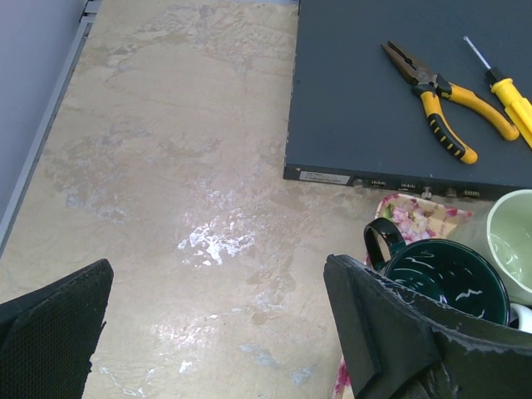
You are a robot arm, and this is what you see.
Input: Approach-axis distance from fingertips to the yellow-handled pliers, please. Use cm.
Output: approximately 25.0 centimeters
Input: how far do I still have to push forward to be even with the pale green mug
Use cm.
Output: approximately 10.9 centimeters
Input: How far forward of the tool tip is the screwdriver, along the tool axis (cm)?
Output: approximately 21.1 centimeters
